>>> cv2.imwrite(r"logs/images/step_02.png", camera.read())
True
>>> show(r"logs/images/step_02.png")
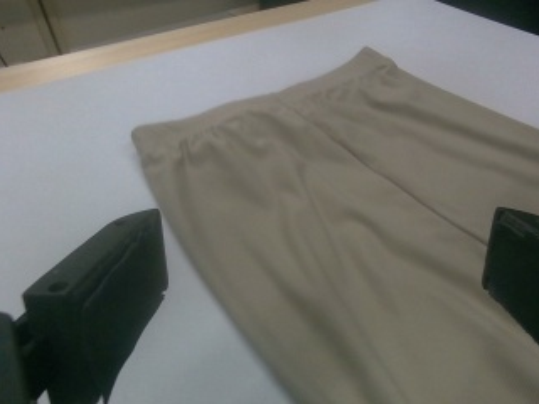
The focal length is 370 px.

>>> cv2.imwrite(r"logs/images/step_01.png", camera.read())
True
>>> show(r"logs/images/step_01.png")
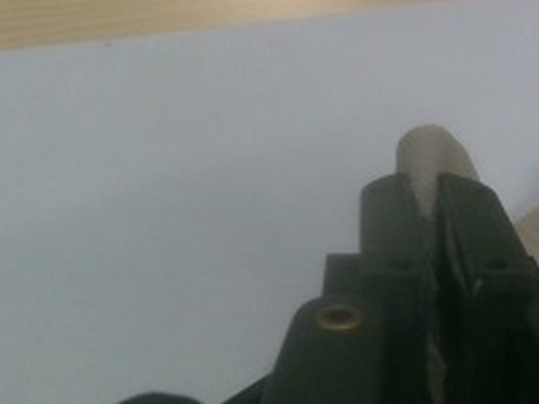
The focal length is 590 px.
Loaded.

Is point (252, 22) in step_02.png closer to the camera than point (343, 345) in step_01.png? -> No
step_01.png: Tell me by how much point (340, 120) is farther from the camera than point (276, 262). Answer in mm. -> 33
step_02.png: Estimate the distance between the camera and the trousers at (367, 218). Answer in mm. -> 228
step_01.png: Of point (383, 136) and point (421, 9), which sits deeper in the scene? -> point (421, 9)
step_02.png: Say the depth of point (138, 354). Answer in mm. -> 168
